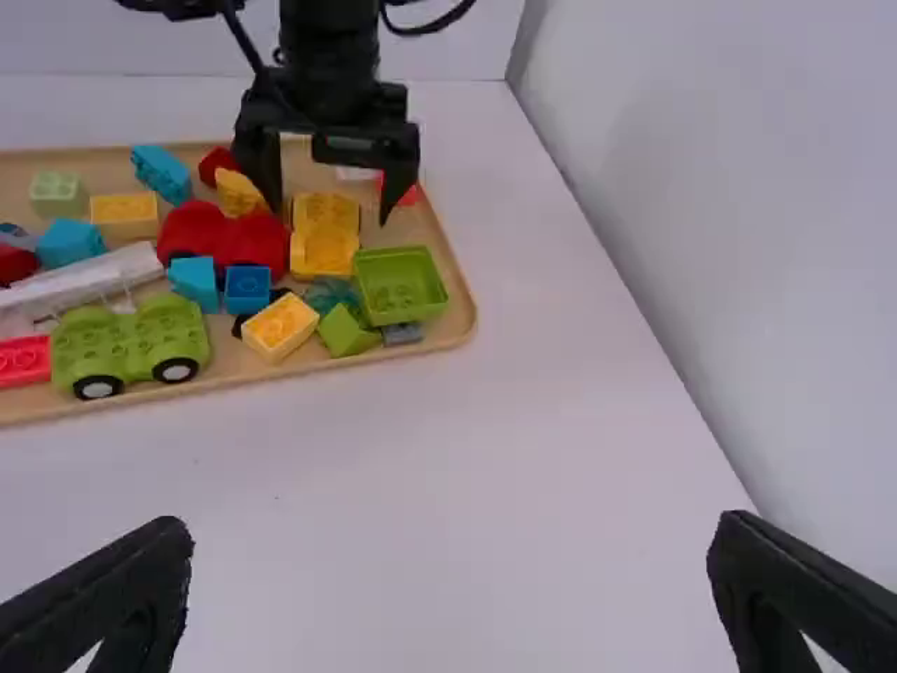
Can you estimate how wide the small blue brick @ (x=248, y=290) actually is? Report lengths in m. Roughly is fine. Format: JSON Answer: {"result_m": 0.04}
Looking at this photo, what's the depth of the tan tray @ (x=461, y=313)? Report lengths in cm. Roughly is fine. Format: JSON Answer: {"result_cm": 48}
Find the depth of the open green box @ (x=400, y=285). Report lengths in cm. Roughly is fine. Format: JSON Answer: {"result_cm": 44}
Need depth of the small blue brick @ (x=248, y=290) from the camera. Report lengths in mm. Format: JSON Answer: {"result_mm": 417}
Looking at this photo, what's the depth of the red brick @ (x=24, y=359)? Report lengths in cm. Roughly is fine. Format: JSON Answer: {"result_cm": 36}
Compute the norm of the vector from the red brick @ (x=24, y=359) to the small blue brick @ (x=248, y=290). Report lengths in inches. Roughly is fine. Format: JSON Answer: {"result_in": 6}
